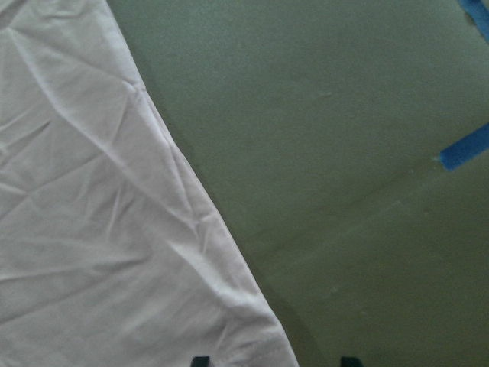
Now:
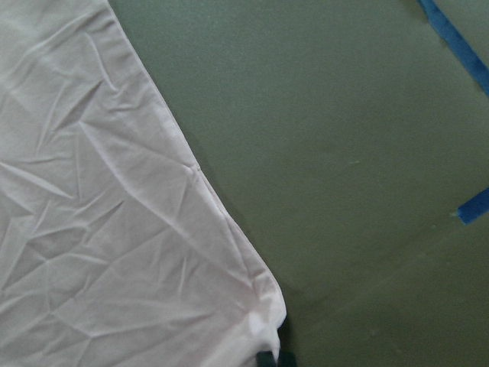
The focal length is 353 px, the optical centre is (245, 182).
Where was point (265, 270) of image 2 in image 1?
[213, 210]
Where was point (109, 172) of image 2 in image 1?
[37, 87]
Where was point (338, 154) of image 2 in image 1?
[308, 83]
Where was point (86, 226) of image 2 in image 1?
[3, 148]
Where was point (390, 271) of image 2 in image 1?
[359, 219]
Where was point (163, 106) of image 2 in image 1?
[108, 16]
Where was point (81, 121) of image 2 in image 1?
[10, 27]
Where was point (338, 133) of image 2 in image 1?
[310, 60]
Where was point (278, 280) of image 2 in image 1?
[228, 224]
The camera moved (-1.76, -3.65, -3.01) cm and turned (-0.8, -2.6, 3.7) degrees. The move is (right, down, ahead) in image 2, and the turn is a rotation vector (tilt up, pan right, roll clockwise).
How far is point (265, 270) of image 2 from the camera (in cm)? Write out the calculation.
Match in image 1: (213, 210)
Lens distortion: small
Corrected for the turn = (213, 210) rotated by (0.8, 2.6, -3.7) degrees = (231, 206)
Parallax in y = 206 − 270 = -64 px
Pixels from centre = 206 − 182 = 24 px
Depth = (focal length × move down − pixels from centre × move ahead) / parallax = (353 × (-3.65) − 24 × (-3.01)) / (-64) = (-1288.45 − (-72.24)) / (-64) = -1216.21 / (-64) = 19.0 cm
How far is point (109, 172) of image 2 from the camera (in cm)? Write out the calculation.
Match in image 1: (37, 87)
Lens distortion: small
Corrected for the turn = (37, 87) rotated by (0.8, 2.6, -3.7) degrees = (52, 97)
Parallax in y = 97 − 172 = -75 px
Pixels from centre = 97 − 182 = -85 px
Depth = (focal length × move down − pixels from centre × move ahead) / parallax = (353 × (-3.65) − (-85) × (-3.01)) / (-75) = (-1288.45 − 255.85) / (-75) = -1544.3 / (-75) = 20.6 cm
